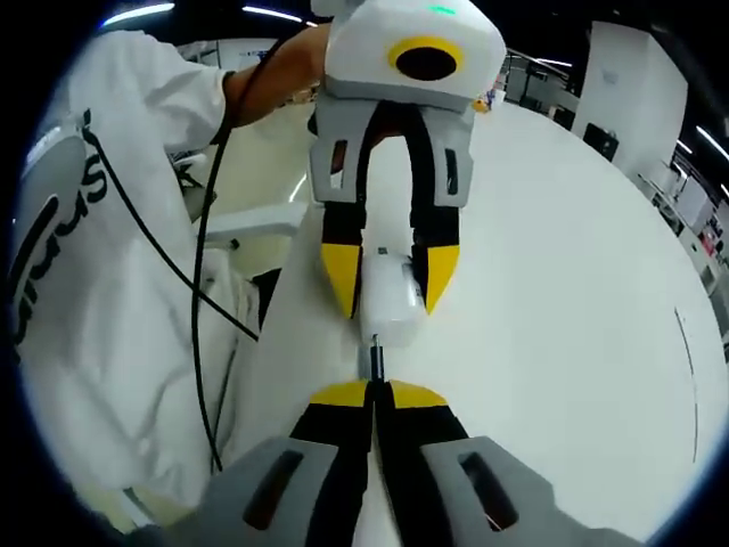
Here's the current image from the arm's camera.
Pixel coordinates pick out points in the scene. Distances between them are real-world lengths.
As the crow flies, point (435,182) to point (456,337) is 10.1 centimetres.
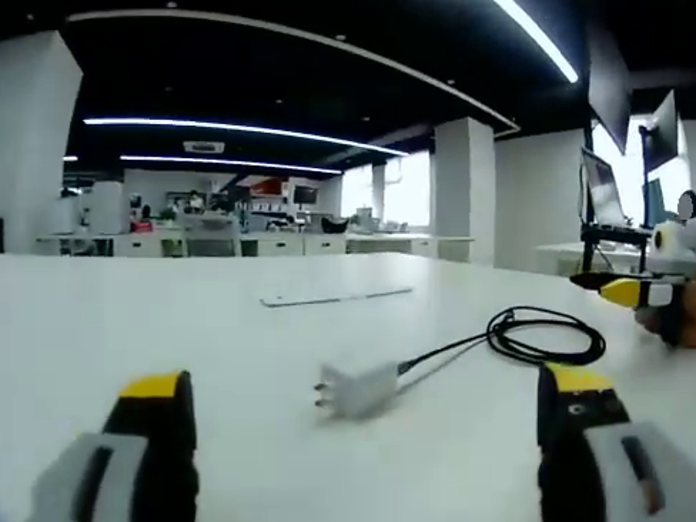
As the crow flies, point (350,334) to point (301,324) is 7.0 centimetres.
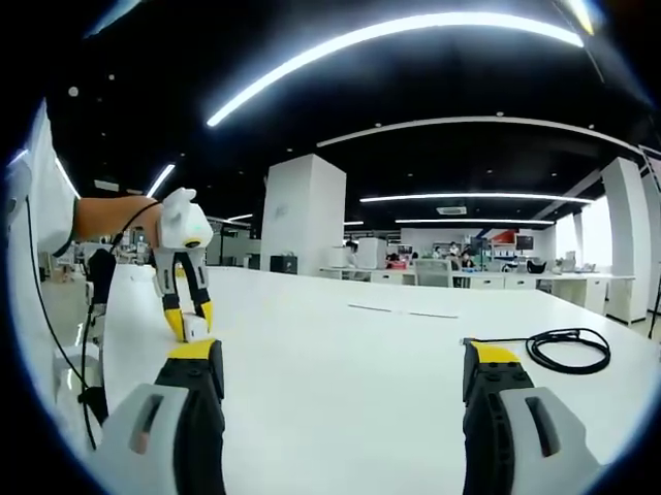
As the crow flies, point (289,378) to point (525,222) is 699.6 centimetres.
